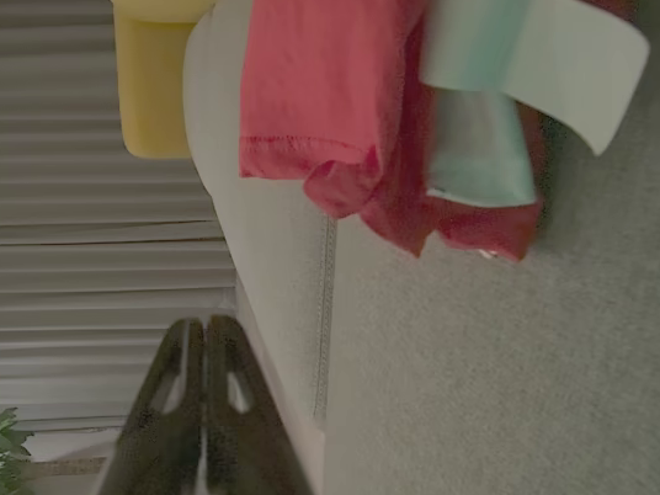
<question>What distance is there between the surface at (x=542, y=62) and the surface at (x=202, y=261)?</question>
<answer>149.1 inches</answer>
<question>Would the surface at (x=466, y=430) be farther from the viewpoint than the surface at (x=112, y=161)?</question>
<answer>no</answer>
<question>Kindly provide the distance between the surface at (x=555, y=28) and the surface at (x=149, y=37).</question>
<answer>107.0 inches</answer>
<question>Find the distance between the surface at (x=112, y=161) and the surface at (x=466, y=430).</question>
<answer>142.2 inches</answer>
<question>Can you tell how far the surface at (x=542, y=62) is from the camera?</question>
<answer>5.9 inches</answer>
